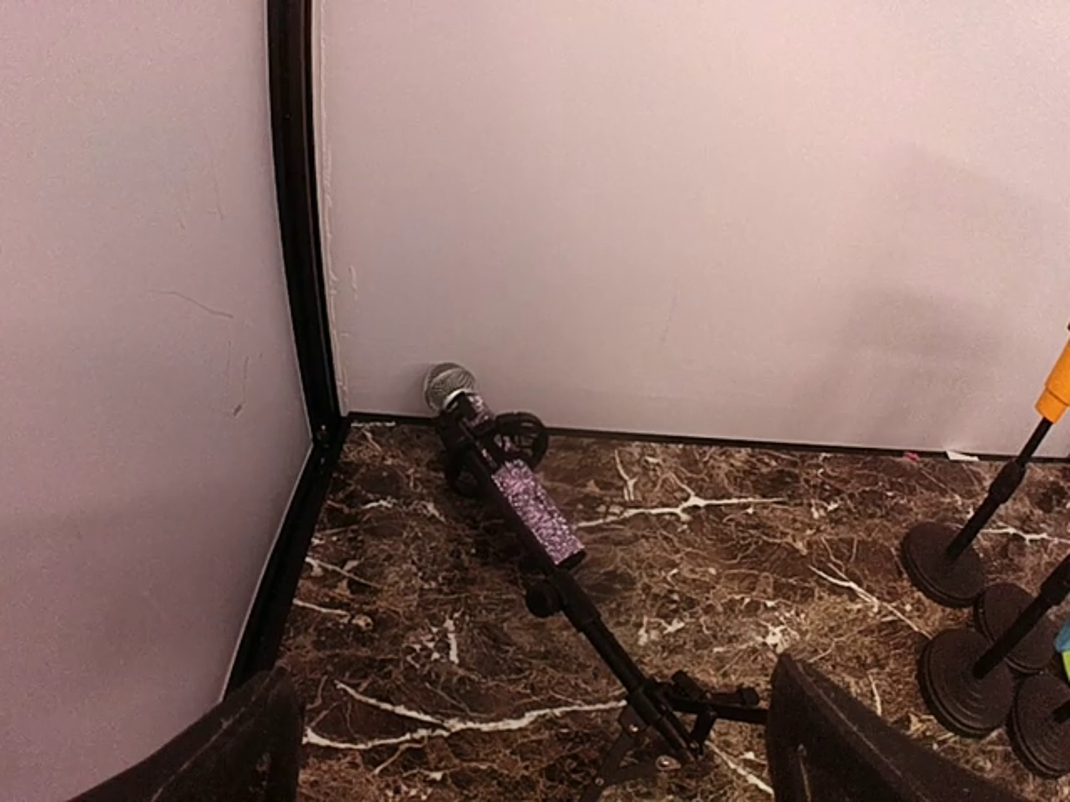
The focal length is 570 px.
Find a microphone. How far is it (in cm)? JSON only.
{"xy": [485, 441], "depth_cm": 48.6}
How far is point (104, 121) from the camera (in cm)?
21.1
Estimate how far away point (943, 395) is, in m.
0.60
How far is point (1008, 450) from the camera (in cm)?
65.6
